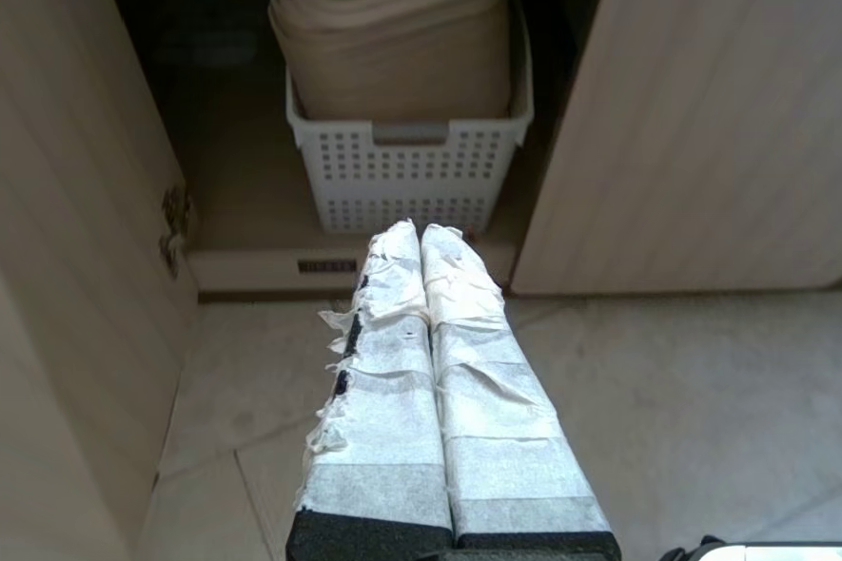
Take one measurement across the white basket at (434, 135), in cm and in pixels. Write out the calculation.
Actual size ≈ 25.4 cm
Opposite edges: (308, 174), (533, 106)
Apparent size = √((533 − 308)² + (174 − 106)²) = 235 px
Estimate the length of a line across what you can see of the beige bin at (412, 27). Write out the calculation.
Actual size ≈ 23.1 cm
Opposite edges: (274, 27), (507, 27)
Apparent size = 507 − 274 = 233 px
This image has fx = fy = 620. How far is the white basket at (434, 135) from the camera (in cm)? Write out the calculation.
Distance = focal length × actual size / apparent size = 620 × 25.4 / 235 = 67.0 cm
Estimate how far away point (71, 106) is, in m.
0.478
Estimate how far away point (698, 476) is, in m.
0.701
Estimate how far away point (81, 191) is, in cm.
49.9
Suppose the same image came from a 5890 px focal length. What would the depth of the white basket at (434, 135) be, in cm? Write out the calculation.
Distance = focal length × actual size / apparent size = 5890 × 25.4 / 235 = 636.6 cm
